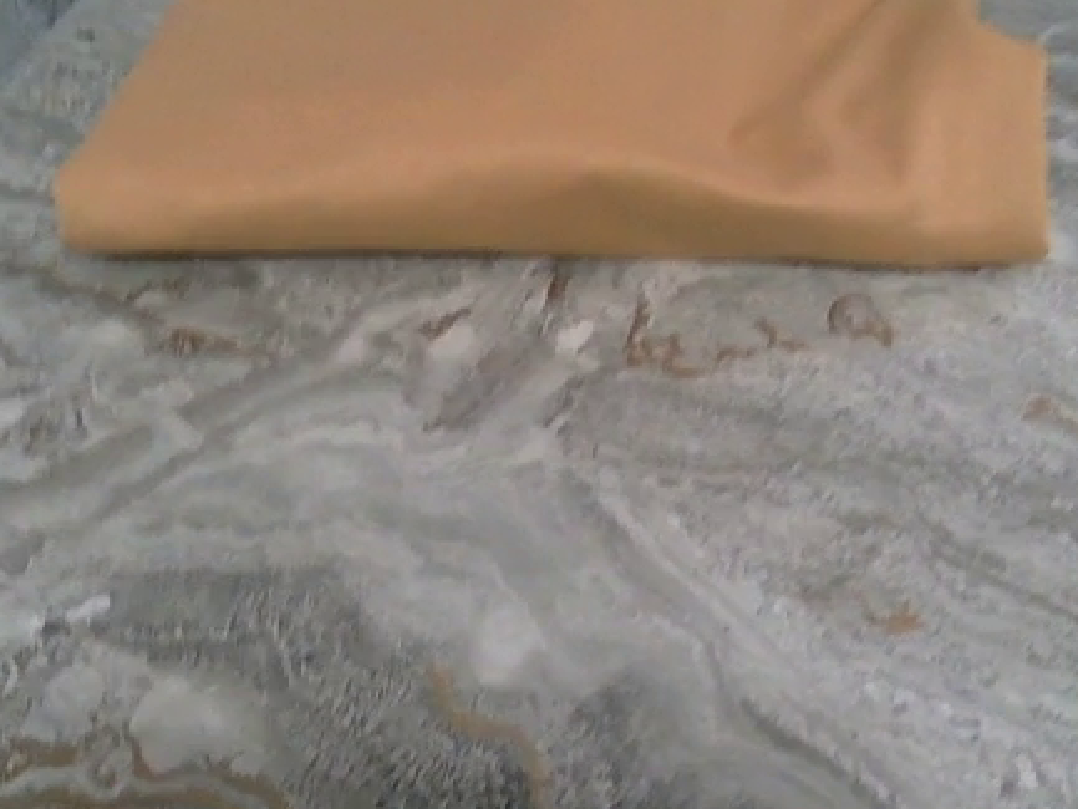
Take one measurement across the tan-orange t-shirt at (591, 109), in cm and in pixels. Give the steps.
Physical size ≈ 20.1 cm
Edges: (105, 109), (1046, 109)
Apparent size = 1046 - 105 = 941 px
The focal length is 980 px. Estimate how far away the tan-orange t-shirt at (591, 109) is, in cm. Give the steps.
Distance from the camera = focal length * physical size / apparent size = 980 * 20.1 / 941 = 20.9 cm
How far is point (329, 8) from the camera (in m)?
0.24
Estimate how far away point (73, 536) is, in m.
0.18
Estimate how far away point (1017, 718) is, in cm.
15.4
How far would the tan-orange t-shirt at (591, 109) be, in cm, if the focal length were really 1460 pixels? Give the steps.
Distance from the camera = focal length * physical size / apparent size = 1460 * 20.1 / 941 = 31.2 cm
